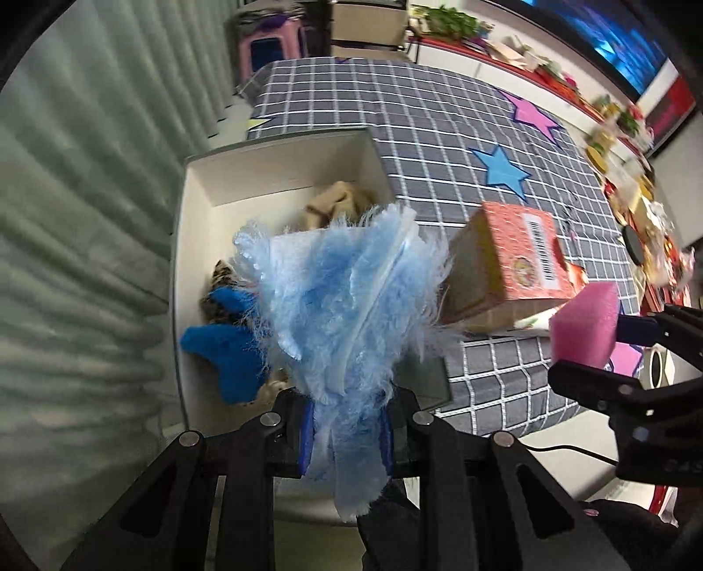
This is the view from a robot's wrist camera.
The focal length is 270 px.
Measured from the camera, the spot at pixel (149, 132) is 57.4 cm away.
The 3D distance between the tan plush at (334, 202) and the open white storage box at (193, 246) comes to 15.2 cm.
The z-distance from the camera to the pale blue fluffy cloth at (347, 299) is 8.2 cm.
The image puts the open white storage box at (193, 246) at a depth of 24.2 cm.
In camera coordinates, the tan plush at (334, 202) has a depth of 26.3 cm.
